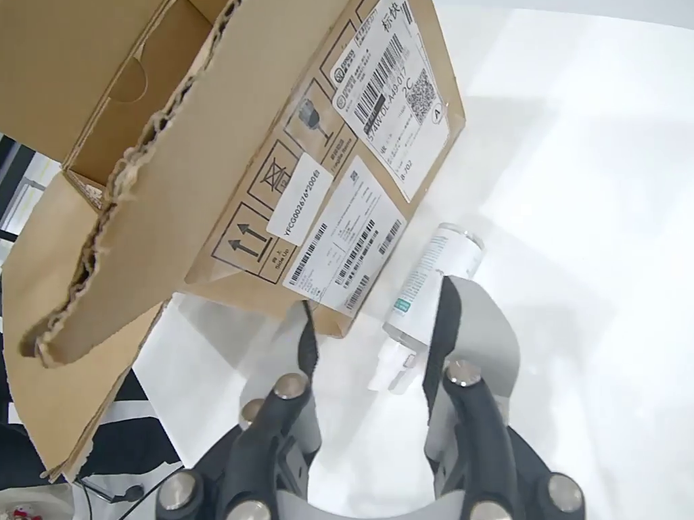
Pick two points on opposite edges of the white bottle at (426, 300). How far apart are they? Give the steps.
Actual span ~ 14.9 cm
Edge pixels: (375, 390), (466, 230)
Apparent span = sqrt((466 - 375)**2 + (390 - 230)**2) = 184 px
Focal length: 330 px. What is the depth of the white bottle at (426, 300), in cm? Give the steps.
Depth = focal length * actual span / apparent span = 330 * 14.9 / 184 = 26.7 cm
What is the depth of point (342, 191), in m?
0.223
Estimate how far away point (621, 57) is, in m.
0.262
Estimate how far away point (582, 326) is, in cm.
22.5
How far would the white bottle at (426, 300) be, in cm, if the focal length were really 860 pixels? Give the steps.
Depth = focal length * actual span / apparent span = 860 * 14.9 / 184 = 69.6 cm
